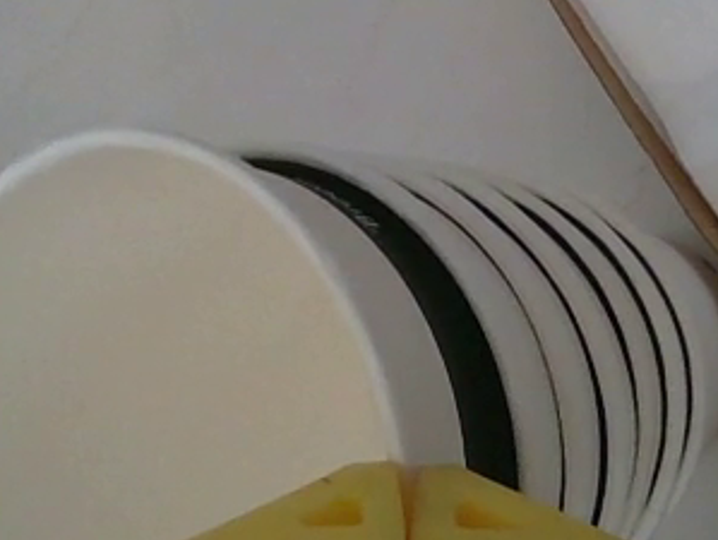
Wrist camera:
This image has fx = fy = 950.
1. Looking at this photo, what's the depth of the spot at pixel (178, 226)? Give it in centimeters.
14
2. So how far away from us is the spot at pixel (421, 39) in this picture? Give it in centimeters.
34
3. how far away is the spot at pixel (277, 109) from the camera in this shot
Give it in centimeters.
38
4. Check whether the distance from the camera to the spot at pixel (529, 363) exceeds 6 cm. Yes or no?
Yes
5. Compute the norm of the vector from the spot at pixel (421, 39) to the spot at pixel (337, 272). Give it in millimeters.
253
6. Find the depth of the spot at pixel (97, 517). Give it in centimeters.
15
